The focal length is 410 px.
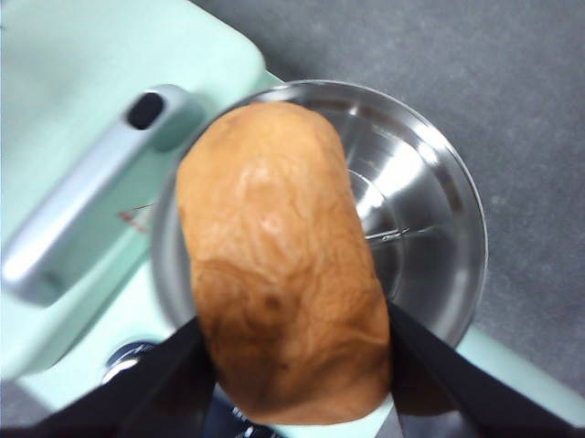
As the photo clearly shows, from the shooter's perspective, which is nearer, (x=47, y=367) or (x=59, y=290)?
(x=59, y=290)

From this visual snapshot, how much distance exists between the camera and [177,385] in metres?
0.09

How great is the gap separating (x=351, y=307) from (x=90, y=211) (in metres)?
0.17

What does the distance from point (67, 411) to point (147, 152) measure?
192 mm

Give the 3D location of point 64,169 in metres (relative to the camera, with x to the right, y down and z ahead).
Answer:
(-0.140, -0.029, 0.247)

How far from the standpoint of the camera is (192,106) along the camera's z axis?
0.23 m

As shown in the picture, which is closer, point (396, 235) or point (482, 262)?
point (482, 262)

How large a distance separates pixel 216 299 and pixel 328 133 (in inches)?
2.03

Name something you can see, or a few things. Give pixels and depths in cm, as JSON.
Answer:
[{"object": "potato", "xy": [279, 265], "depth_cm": 9.3}]

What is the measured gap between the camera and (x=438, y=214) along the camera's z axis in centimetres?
20.7

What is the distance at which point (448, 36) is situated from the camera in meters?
0.38

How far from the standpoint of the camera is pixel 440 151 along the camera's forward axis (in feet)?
0.63

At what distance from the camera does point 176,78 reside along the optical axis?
10.29 inches

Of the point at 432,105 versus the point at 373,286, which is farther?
the point at 432,105

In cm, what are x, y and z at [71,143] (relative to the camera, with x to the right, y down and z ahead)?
(-13.8, -4.5, 25.0)

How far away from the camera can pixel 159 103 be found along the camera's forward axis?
8.57 inches

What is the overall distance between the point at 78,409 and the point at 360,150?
180mm

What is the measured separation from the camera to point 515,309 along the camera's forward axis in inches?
12.79
